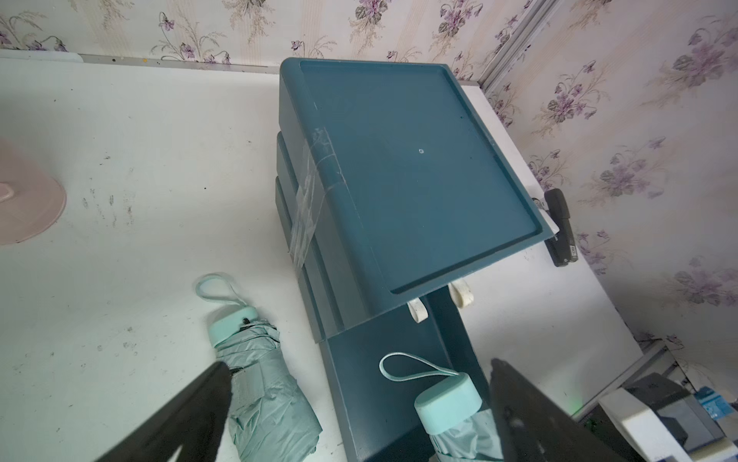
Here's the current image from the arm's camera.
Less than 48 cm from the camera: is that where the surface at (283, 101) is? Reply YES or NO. YES
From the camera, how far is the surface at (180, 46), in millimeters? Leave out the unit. 464
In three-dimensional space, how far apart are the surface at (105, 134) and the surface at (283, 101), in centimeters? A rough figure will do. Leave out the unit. 33
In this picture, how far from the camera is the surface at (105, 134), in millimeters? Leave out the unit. 367
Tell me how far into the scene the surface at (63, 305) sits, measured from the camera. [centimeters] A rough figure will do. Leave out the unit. 28
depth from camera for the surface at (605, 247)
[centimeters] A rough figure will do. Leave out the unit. 62
